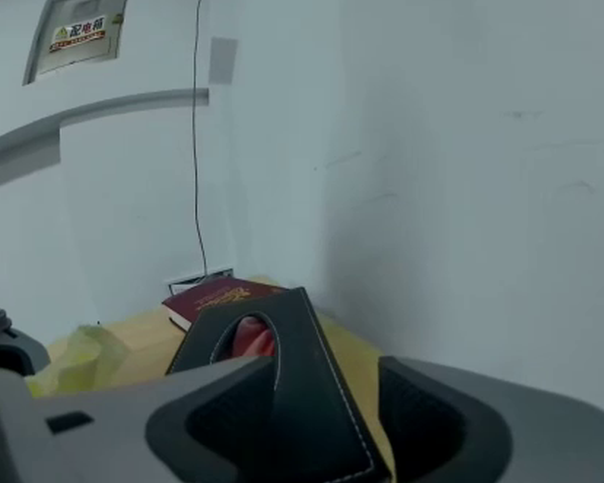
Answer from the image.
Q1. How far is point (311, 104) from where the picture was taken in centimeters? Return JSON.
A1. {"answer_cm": 38.2}

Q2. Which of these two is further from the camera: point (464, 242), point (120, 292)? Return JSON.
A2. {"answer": "point (120, 292)"}

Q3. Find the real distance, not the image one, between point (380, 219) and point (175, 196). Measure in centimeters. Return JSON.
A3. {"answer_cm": 87.8}

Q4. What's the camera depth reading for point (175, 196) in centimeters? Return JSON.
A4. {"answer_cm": 86.7}

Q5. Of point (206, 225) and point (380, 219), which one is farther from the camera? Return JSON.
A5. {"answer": "point (206, 225)"}

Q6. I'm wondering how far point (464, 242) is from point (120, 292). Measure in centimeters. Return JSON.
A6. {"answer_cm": 117.3}

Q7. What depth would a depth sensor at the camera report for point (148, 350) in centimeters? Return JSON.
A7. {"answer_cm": 32.5}

